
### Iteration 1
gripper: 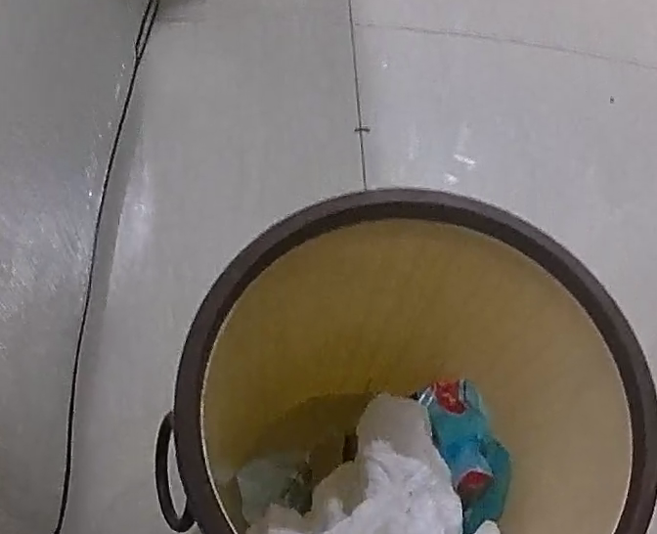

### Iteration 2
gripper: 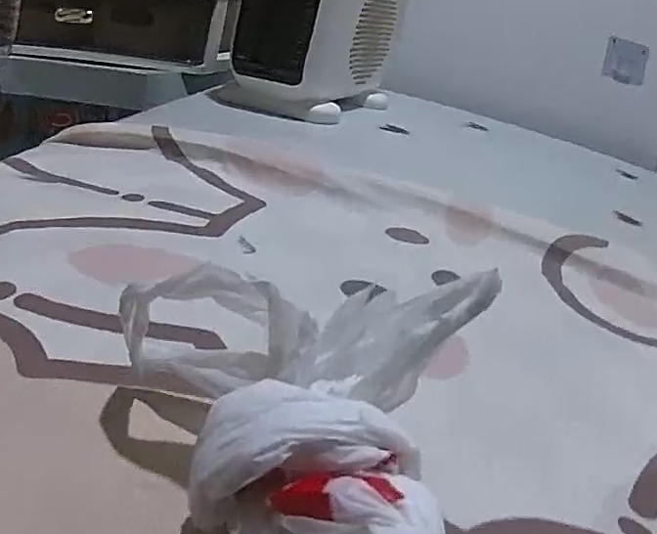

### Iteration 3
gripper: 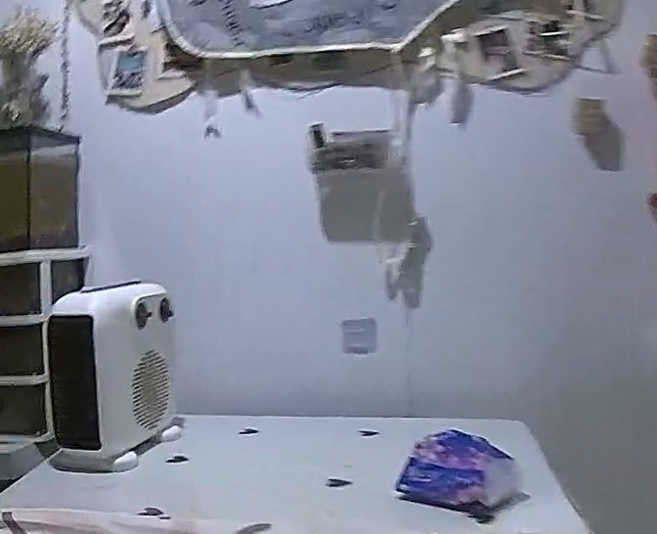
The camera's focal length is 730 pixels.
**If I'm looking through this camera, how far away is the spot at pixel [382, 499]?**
0.816 meters.

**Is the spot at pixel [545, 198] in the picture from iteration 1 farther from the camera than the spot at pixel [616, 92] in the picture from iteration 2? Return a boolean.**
False

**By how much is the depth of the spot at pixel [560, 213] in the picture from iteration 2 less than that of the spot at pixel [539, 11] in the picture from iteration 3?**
0.582 meters.

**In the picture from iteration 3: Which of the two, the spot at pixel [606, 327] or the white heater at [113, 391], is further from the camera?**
The spot at pixel [606, 327].

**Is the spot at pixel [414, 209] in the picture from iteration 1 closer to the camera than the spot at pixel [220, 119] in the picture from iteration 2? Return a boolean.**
True

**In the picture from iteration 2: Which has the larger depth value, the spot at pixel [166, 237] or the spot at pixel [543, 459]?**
The spot at pixel [166, 237].

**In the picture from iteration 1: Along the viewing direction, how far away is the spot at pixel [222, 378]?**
0.381 meters.

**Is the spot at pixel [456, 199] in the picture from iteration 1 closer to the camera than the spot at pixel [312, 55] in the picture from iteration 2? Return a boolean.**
True

